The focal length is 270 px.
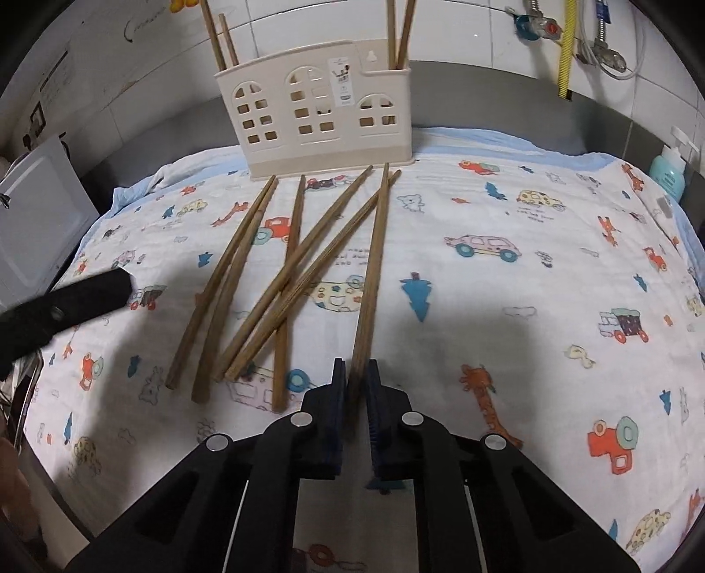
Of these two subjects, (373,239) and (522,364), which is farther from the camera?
(373,239)

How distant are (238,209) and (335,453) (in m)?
0.249

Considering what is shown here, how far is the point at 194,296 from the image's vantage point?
18.0cm

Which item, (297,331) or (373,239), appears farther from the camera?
(373,239)

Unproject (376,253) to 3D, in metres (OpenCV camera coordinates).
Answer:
(0.016, -0.030, 0.174)

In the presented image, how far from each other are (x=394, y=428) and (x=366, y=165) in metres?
0.257

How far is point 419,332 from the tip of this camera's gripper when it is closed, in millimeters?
41

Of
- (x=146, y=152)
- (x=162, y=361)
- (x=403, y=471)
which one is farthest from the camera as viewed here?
(x=146, y=152)

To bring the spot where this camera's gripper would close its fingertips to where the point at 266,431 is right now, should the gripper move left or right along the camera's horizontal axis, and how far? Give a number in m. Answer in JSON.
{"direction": "left", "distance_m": 0.027}

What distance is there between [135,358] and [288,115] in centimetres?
25.6

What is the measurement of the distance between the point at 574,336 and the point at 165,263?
1.078ft

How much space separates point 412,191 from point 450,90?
208mm

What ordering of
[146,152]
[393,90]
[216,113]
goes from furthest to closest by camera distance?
[146,152] > [216,113] > [393,90]

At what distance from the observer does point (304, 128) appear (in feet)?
0.758

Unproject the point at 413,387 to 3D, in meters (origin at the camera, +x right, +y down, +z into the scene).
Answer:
(0.029, 0.041, 0.121)

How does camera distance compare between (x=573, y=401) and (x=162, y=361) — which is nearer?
(x=573, y=401)

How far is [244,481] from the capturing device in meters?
0.065

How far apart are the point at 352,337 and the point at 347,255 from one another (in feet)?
0.204

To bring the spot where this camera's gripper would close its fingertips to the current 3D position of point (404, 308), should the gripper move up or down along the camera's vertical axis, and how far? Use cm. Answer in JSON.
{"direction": "up", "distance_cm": 3.2}

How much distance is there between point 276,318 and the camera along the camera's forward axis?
15.1 centimetres

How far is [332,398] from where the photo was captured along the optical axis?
0.093 m

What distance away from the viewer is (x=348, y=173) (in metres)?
0.255

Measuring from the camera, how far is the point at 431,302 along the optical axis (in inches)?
5.88

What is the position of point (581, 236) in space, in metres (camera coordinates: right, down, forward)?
(0.200, -0.055, 0.168)

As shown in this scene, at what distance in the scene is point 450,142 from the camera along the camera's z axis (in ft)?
0.965

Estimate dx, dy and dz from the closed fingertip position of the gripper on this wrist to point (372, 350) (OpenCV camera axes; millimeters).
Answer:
(10, -11, 7)

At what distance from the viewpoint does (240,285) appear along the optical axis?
0.178 meters
